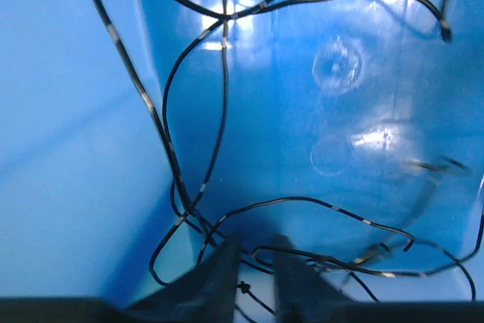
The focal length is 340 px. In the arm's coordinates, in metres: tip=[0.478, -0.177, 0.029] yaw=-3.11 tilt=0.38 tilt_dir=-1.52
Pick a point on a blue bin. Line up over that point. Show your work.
Blue bin: pixel (349, 91)
Spot straight below the gripper: (259, 235)
Offset right in the image ≈ 0.034 m
Offset up in the image ≈ 0.065 m
Image right, in the arm's axes = (cos(yaw), sin(yaw)) = (cos(-3.11), sin(-3.11)) = (-1.000, -0.032)
Image up, in the arm's axes = (-sin(yaw), cos(yaw)) = (0.032, -1.000)
Move = offset right * image right + offset up * image up = 0.034 * (-1.000, -0.032) + 0.065 * (0.032, -1.000) = (-0.032, -0.066) m
Target = tip + move = (0.478, -0.177) + (-0.032, -0.066) = (0.446, -0.243) m
Length of the move = sqrt((-0.032)^2 + (-0.066)^2) = 0.073 m
Lined up before the move (within 0.02 m)? 0.073 >= 0.02, so no
